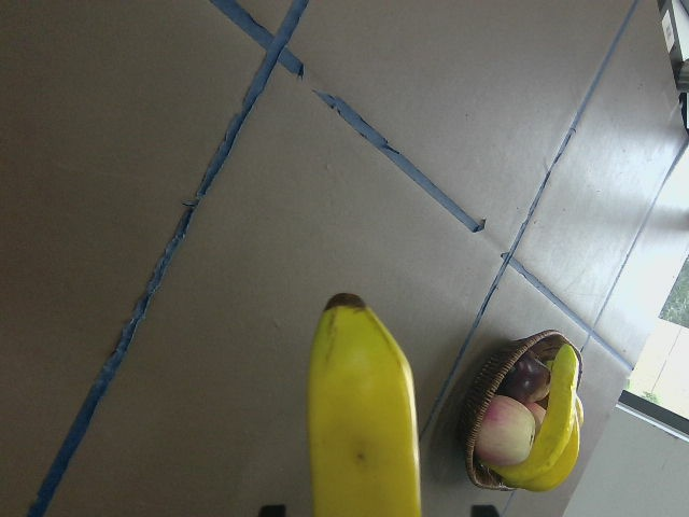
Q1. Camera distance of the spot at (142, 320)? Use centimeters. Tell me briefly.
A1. In camera coordinates, the spot at (142, 320) has a depth of 30.8cm.

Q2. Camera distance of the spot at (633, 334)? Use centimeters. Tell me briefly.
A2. In camera coordinates, the spot at (633, 334) has a depth of 107.5cm.

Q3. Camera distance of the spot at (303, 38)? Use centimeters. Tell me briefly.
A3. In camera coordinates, the spot at (303, 38) has a depth of 32.2cm.

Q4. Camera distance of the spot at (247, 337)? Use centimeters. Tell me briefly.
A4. In camera coordinates, the spot at (247, 337) has a depth of 36.7cm.

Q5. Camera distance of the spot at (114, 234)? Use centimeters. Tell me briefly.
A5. In camera coordinates, the spot at (114, 234) has a depth of 28.1cm.

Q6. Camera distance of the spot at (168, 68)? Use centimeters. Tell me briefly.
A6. In camera coordinates, the spot at (168, 68) has a depth of 27.2cm.

